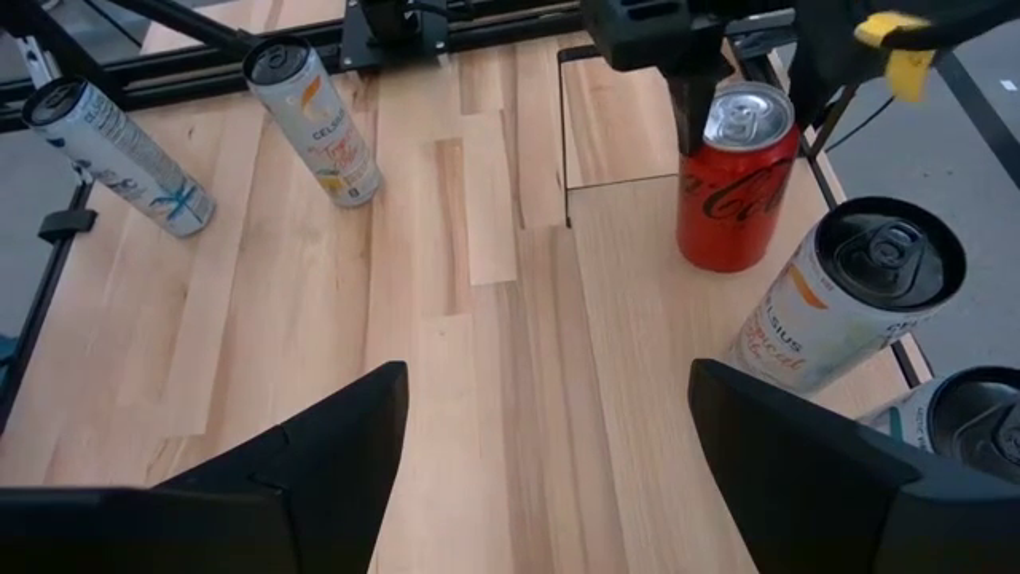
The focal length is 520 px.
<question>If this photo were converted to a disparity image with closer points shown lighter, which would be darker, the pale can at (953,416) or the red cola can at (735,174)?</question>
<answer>The red cola can.</answer>
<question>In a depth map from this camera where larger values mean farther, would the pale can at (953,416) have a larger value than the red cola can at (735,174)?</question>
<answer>No.</answer>
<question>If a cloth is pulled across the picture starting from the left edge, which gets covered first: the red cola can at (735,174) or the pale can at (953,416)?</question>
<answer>The red cola can.</answer>
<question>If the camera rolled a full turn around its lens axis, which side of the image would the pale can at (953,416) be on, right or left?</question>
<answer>Right.</answer>
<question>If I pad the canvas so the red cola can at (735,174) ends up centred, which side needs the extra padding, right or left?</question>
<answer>Right.</answer>
